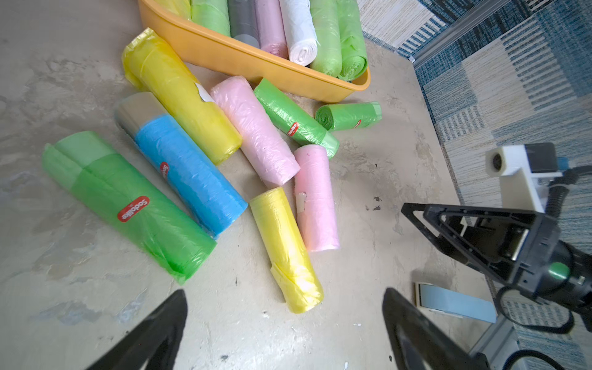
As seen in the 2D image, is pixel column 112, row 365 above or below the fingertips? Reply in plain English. In the 2D image, pixel column 112, row 365 is below the fingertips.
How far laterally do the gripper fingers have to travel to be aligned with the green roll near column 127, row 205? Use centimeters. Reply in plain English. About 12.8 cm left, I think.
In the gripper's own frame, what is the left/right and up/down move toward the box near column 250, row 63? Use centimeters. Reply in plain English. The gripper should go 4.4 cm left and 9.3 cm up.
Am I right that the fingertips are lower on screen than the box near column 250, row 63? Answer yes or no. Yes.
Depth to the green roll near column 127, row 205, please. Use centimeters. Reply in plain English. Around 16.8 cm.
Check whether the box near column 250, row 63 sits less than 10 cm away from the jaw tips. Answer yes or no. No.
